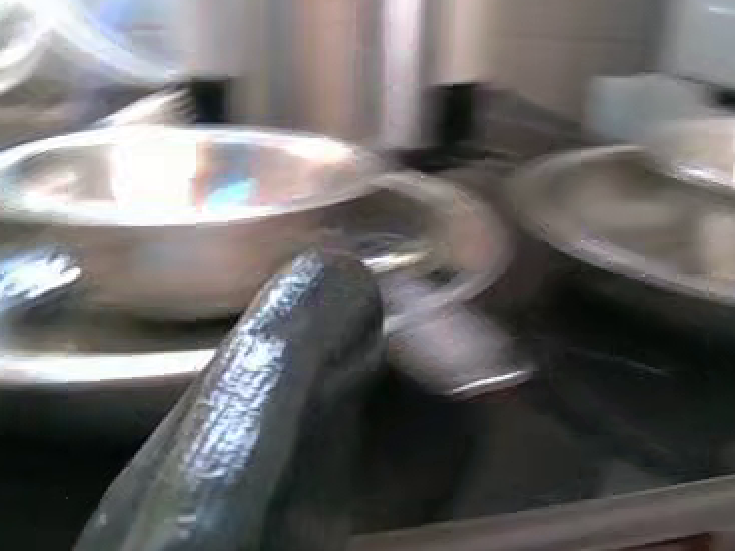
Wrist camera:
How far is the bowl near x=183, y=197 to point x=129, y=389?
12.8 centimeters
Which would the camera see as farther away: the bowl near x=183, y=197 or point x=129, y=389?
the bowl near x=183, y=197
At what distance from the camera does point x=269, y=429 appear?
6.5 centimeters
